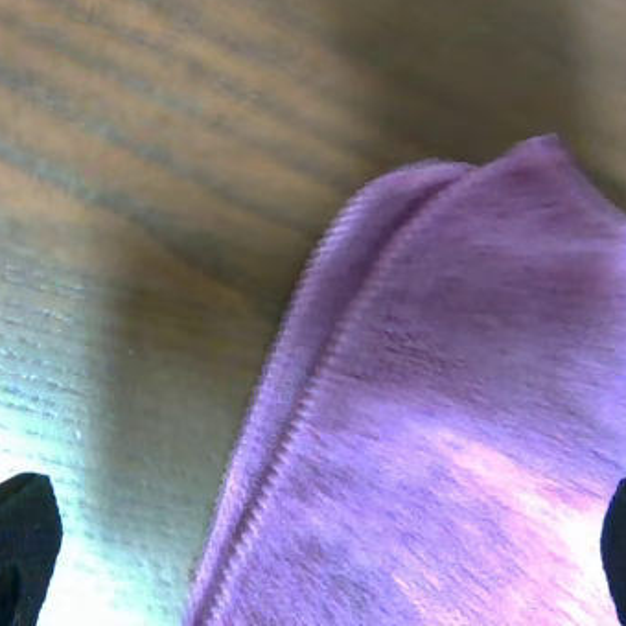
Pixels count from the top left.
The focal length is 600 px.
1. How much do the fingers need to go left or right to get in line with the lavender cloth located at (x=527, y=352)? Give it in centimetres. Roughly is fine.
Right 6 cm.
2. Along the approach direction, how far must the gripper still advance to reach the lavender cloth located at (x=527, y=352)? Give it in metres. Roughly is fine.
0.07 m.
